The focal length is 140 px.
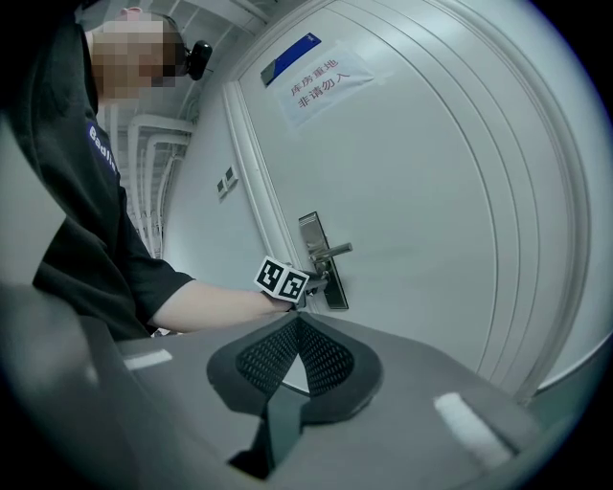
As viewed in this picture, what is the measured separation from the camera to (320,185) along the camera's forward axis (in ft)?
1.34

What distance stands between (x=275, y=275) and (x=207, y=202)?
2.824 feet

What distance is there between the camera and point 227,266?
0.81 metres

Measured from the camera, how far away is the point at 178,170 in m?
1.16

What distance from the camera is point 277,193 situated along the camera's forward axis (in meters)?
0.50

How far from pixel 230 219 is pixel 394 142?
74.2 cm

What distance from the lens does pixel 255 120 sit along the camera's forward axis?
48.9cm

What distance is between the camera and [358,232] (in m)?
0.38

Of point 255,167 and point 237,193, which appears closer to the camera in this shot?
point 255,167

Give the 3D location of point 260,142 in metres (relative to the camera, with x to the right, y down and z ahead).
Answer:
(-0.183, -0.402, 0.498)

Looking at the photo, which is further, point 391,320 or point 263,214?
point 263,214

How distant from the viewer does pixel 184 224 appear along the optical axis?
47.19 inches

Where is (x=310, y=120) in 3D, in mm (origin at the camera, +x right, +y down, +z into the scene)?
(16, -378, 368)

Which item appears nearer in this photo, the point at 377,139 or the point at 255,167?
the point at 377,139

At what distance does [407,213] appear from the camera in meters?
0.30

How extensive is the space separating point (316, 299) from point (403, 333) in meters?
0.31

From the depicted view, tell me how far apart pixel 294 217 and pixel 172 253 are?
2.59 metres
